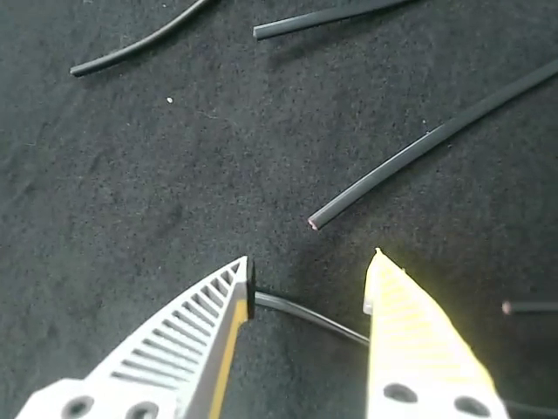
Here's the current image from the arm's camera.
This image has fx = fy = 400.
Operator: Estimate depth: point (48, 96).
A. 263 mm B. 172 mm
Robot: B.
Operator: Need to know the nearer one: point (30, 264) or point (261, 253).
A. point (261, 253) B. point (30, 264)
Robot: A.
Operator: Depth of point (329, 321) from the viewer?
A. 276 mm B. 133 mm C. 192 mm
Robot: B.
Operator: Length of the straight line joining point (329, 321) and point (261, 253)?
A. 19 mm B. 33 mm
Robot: B.
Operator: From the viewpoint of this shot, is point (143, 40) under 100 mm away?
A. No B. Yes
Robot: A.
